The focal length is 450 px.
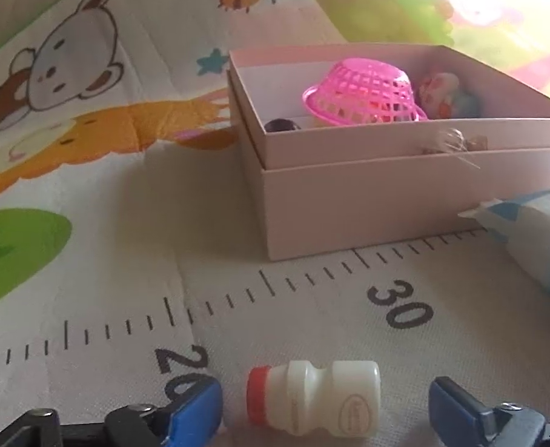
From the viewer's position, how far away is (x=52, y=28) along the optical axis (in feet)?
2.060

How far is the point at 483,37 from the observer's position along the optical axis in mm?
483

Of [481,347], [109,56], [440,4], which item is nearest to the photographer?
[481,347]

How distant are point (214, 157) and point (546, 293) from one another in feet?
0.796

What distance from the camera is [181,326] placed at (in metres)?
0.195

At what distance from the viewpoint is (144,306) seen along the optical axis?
207 mm

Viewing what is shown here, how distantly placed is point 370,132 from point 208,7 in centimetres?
45.1

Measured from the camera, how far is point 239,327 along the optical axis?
19.3 cm

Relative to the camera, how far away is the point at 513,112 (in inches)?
11.41

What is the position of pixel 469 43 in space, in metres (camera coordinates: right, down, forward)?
(0.227, -0.224, 0.482)

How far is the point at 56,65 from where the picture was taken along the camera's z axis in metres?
0.609

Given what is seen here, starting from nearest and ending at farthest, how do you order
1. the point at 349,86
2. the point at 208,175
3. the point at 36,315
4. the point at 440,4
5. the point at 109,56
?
1. the point at 36,315
2. the point at 349,86
3. the point at 208,175
4. the point at 440,4
5. the point at 109,56

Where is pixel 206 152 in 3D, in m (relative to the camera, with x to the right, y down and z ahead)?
(-0.052, -0.054, 0.341)

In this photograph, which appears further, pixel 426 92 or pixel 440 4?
pixel 440 4

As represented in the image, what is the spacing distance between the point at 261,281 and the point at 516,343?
0.123m

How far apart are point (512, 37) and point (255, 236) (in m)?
0.448

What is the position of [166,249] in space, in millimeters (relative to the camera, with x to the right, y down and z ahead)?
(-60, 14, 244)

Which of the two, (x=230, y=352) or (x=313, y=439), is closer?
(x=313, y=439)

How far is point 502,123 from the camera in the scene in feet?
0.685

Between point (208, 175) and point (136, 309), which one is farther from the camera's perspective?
point (208, 175)

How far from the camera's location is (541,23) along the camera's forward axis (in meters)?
0.476

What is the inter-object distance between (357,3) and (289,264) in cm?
43.1

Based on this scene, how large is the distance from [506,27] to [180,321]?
52.9cm
